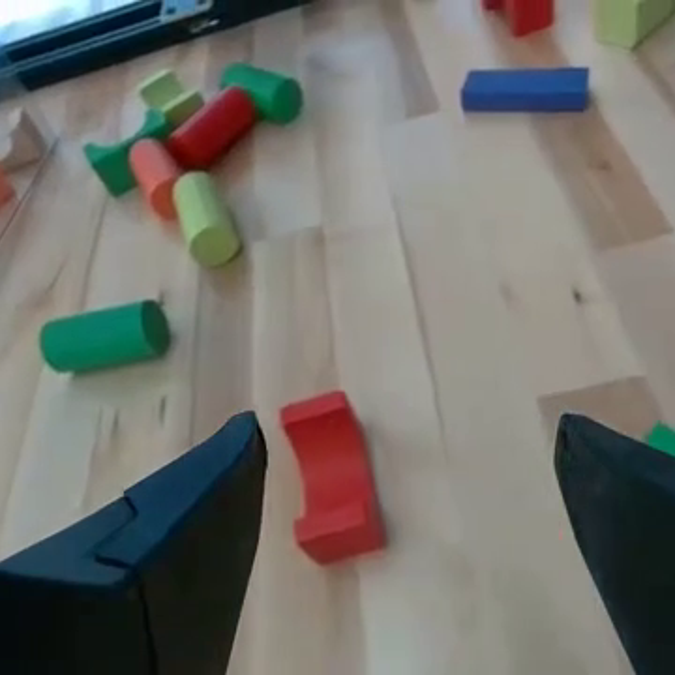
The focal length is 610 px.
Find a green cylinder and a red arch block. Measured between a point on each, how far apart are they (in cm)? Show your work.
Green cylinder: pixel (102, 336), depth ≈ 31.8 cm
Red arch block: pixel (332, 475), depth ≈ 25.4 cm
Difference in the image plane ≈ 13.7 cm
Depth difference = 31.8 - 25.4 = 6.4 cm
Straight-line distance = √(difference in the image plane² + depth difference²) = √(13.7² + 6.4²) = 15.1 cm
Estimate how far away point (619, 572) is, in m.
0.086
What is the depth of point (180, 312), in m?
0.351
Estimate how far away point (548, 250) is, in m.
0.310
